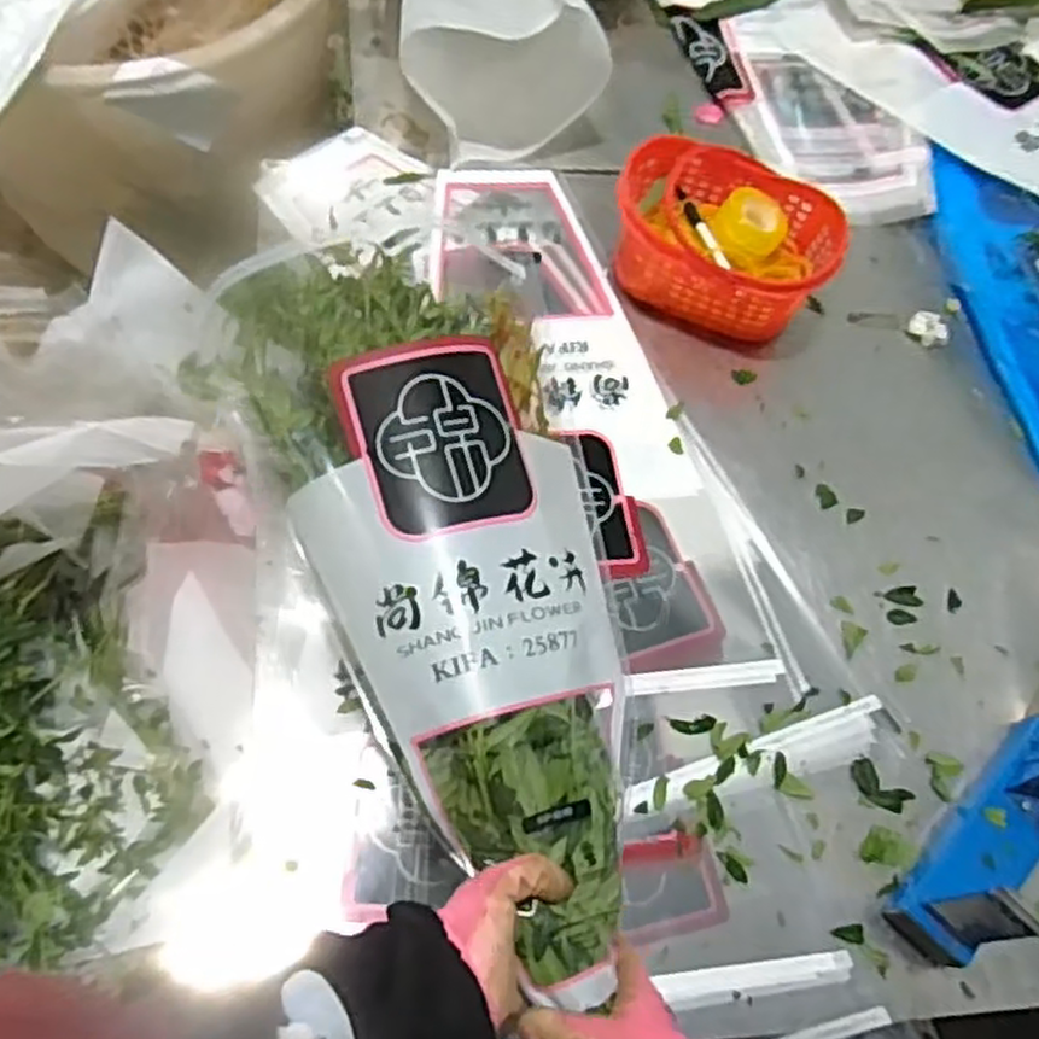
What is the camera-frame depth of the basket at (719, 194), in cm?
84.4
